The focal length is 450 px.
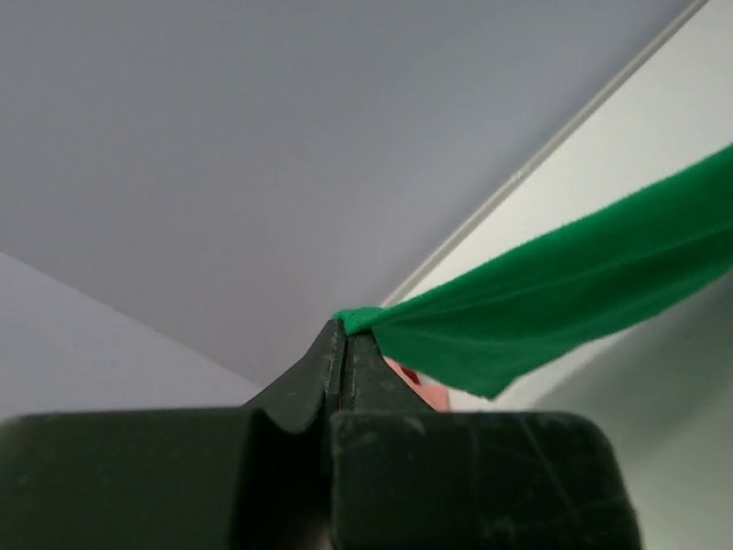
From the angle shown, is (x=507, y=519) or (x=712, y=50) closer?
(x=507, y=519)

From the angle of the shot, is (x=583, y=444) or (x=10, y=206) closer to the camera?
(x=583, y=444)

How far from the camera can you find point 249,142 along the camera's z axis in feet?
2.106

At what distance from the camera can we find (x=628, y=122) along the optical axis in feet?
2.354

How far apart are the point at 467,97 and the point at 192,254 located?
1.678 ft

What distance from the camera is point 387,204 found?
781 mm

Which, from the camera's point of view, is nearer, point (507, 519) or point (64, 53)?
point (507, 519)

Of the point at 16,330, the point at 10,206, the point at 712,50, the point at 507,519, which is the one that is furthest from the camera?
the point at 712,50

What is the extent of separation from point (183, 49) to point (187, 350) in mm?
455

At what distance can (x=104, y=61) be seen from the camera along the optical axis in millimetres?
533

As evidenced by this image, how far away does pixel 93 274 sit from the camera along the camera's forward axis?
0.644 meters

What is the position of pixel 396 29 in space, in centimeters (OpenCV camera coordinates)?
(3.9, -36.6, 64.5)

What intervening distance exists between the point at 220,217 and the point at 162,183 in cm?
9.3

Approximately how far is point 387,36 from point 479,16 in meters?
0.156

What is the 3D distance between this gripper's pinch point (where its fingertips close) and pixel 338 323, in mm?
11

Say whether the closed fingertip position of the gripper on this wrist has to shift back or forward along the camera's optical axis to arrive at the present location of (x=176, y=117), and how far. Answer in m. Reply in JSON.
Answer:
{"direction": "forward", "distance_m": 0.441}

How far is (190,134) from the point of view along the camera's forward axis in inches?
23.89

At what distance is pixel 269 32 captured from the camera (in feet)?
1.921

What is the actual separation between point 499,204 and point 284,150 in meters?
0.389

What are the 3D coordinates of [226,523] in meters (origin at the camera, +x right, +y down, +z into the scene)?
(-0.011, 0.018, 0.033)

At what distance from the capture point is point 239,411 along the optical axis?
0.037 m

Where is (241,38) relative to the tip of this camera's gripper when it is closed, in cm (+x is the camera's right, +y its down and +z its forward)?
(-16.1, -33.1, 42.7)

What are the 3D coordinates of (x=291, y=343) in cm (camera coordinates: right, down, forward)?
(-14.8, 11.6, 84.7)

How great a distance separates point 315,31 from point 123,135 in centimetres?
29.1

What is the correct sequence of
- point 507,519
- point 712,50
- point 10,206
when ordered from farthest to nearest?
point 712,50, point 10,206, point 507,519

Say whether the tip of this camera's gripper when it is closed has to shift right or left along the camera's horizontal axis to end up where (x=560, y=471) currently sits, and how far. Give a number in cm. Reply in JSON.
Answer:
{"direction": "right", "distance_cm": 1.9}

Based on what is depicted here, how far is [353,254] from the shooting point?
0.804 m
